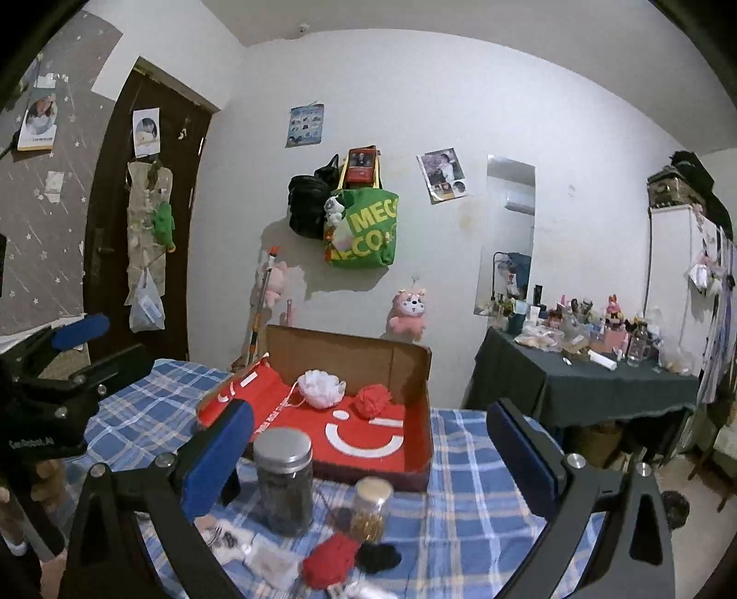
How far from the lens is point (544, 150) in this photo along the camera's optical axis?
1.179 meters

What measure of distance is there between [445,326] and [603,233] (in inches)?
46.86

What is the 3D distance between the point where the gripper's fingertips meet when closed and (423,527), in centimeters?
26.3

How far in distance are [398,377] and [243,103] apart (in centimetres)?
190.0

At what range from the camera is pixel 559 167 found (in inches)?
46.62

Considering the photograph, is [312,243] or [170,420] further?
[312,243]

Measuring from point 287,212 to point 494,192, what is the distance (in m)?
1.111

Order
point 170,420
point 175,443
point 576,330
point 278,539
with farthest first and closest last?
point 576,330, point 170,420, point 175,443, point 278,539

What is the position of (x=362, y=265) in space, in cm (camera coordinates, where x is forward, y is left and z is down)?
(131.2, 3.1, -25.7)

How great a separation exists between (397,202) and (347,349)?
3.121 feet

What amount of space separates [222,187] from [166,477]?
181.7 centimetres

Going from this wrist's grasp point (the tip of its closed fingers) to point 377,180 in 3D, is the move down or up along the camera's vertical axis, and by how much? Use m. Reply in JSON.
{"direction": "up", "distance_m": 0.700}

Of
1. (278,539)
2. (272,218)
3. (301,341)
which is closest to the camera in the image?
(278,539)

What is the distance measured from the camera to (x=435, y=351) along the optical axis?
1463 millimetres

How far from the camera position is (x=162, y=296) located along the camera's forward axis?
132.8 cm

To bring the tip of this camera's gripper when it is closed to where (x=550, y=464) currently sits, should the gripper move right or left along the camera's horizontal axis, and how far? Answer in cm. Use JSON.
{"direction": "right", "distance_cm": 5.2}

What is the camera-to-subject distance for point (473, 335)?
4.674ft

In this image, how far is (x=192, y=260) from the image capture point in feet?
5.013

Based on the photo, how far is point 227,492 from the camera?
0.869 ft

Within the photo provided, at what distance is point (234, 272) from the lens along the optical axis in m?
1.506

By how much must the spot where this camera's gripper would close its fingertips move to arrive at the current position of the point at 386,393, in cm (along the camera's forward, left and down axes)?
(41.9, -3.2, 11.0)

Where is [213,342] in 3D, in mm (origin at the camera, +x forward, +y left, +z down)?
(1609, 999, 142)

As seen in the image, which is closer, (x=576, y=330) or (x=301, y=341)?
(x=301, y=341)

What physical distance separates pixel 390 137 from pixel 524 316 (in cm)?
114.5

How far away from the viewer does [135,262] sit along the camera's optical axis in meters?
1.044

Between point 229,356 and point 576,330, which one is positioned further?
point 229,356

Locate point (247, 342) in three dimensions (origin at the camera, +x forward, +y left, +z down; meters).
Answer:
(1.575, 0.729, 0.132)
